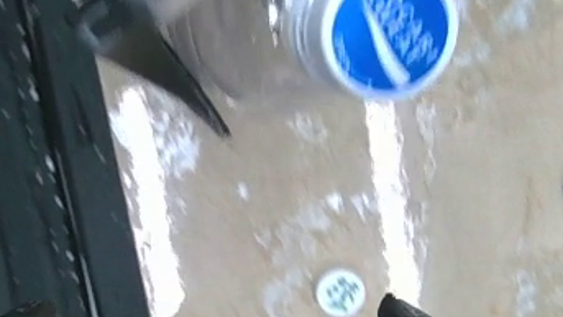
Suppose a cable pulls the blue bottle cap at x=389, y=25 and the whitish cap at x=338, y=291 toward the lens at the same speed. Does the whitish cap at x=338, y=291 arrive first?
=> no
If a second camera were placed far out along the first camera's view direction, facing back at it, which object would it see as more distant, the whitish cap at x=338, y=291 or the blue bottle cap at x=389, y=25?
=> the blue bottle cap
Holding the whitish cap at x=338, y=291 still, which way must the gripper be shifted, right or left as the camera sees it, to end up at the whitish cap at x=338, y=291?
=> right
